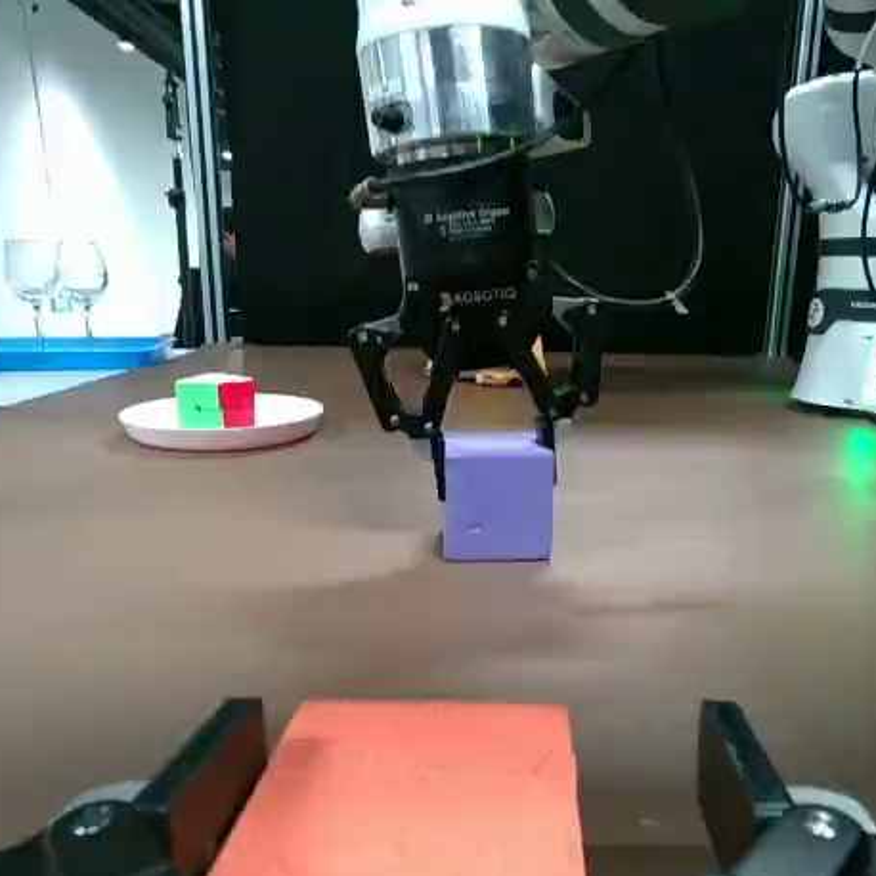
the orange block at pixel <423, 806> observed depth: 13.5 cm.
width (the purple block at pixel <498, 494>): 5.8 cm.
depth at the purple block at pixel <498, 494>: 40.3 cm.
